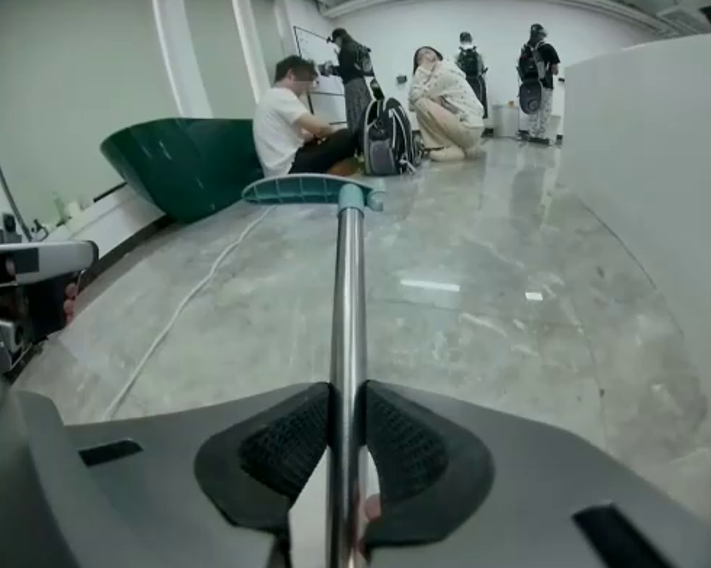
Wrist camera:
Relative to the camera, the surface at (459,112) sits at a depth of 1097 mm.
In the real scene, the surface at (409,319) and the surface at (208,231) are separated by 1133 mm, point to point.
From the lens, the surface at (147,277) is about 737 mm away.
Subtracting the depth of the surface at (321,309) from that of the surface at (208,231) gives 577 mm.
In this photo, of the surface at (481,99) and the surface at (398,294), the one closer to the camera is the surface at (398,294).
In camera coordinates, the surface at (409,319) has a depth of 380 mm.
